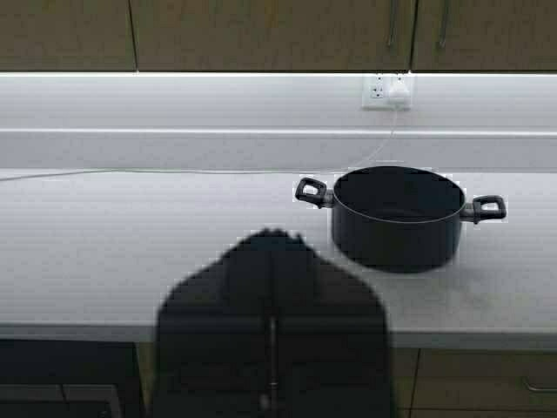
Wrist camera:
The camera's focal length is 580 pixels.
point <163, 293> camera depth (cm): 83.8
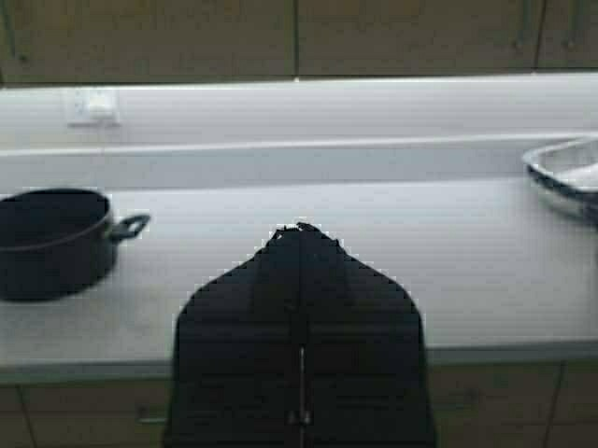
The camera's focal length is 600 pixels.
point <530, 174> camera depth (cm): 112.8
